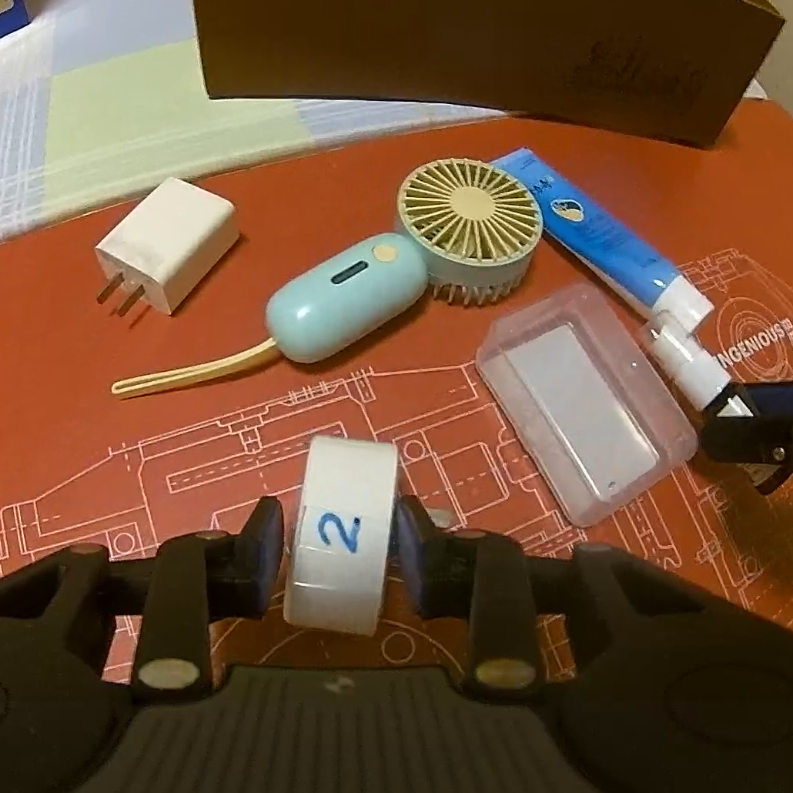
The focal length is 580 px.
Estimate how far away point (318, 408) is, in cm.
22.2
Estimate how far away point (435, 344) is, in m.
0.238
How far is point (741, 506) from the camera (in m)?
0.207
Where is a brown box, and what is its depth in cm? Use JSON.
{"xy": [566, 1], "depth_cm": 23.5}
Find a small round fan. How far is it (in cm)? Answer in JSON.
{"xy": [476, 223], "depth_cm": 22.6}
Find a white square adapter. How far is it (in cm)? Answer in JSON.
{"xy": [181, 230], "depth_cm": 23.0}
